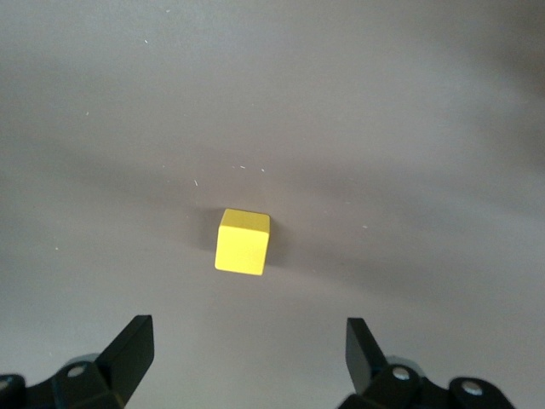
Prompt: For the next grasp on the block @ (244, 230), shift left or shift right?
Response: Left, no doubt.

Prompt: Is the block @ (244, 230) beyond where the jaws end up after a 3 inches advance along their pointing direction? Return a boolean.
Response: true

